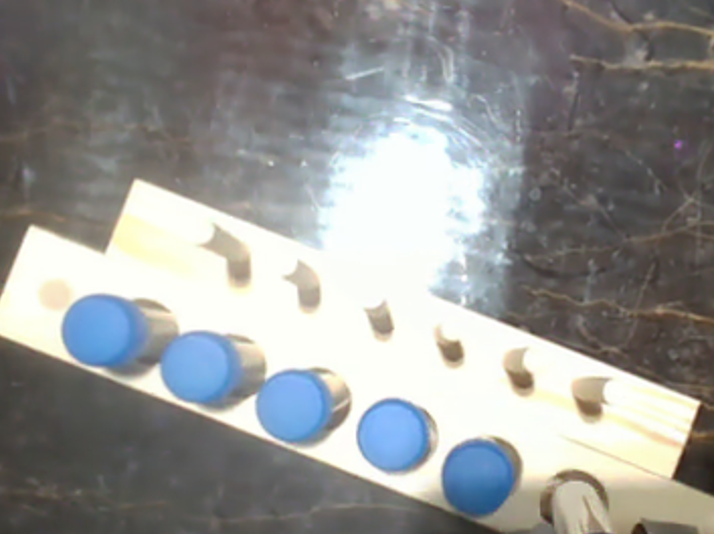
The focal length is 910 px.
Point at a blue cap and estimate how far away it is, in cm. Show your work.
Location: (106, 324)
Endpoints: (105, 296), (105, 367)
Size in pixels = 367 - 296 = 71 px
Real size: about 2.0 cm
Depth = focal length * real size / size in pixels = 910 * 2.0 / 71 = 25.6 cm
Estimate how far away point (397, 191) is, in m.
0.369
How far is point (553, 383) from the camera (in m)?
0.355
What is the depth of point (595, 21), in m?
0.372
